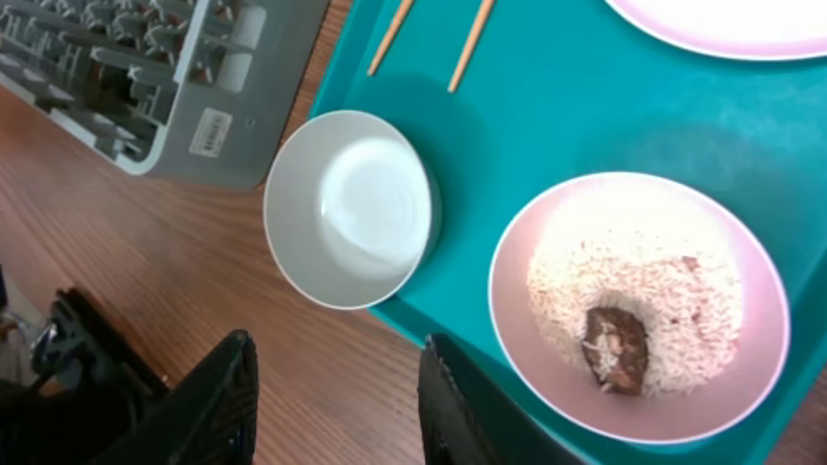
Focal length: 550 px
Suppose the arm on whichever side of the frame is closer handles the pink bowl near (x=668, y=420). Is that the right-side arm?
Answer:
Yes.
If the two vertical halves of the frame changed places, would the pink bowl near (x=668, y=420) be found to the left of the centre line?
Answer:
Yes.
